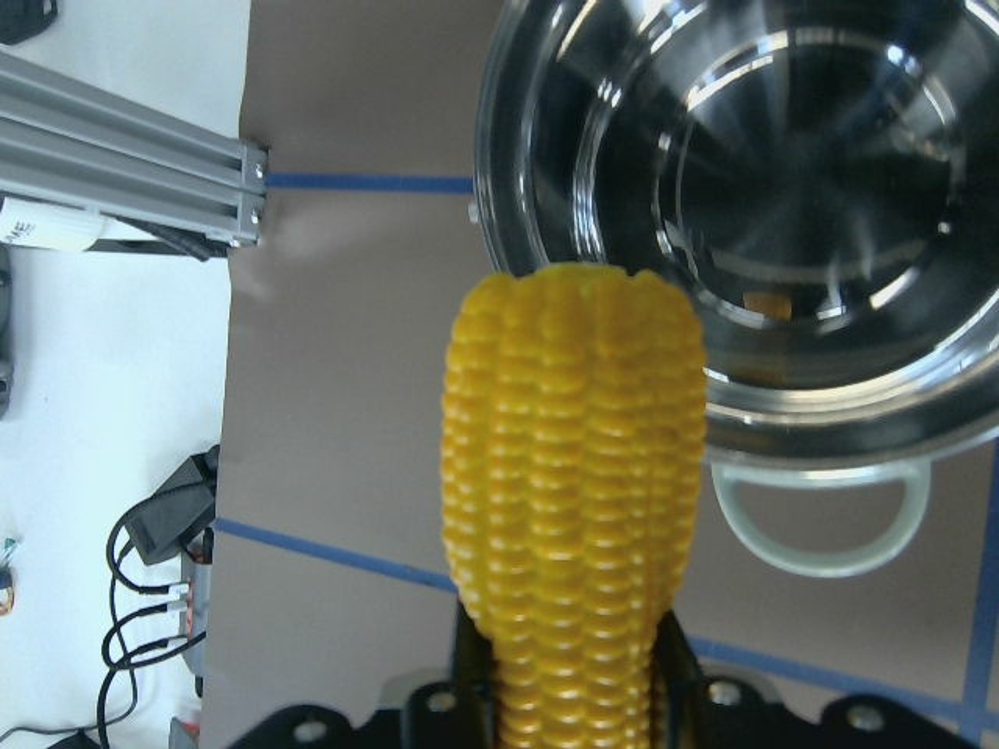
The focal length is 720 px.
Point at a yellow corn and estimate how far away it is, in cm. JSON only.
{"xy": [573, 445], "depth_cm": 11.8}
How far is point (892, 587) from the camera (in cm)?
35.5
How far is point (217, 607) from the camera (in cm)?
52.7
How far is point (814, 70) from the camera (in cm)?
31.9
